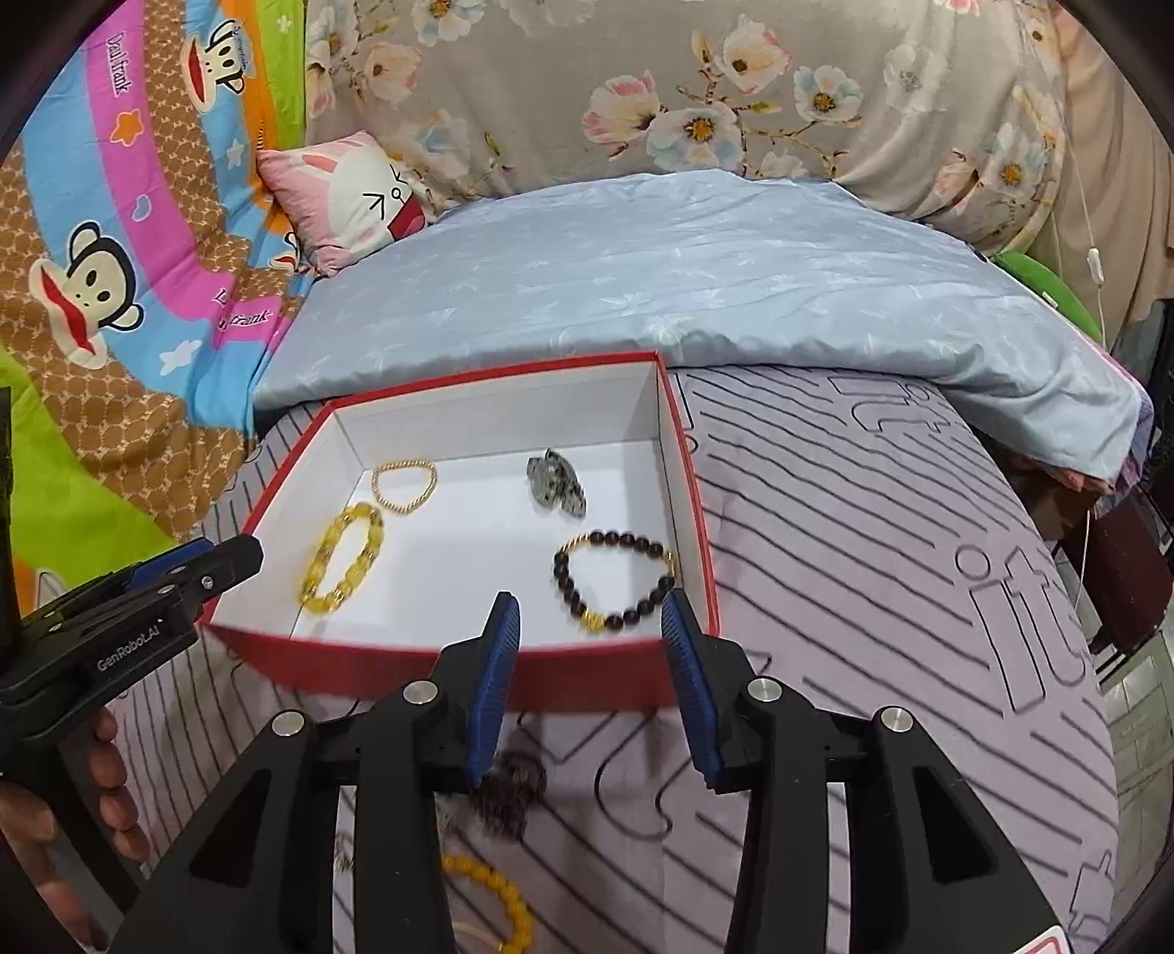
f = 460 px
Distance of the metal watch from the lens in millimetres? 261 mm
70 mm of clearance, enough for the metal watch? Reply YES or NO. YES
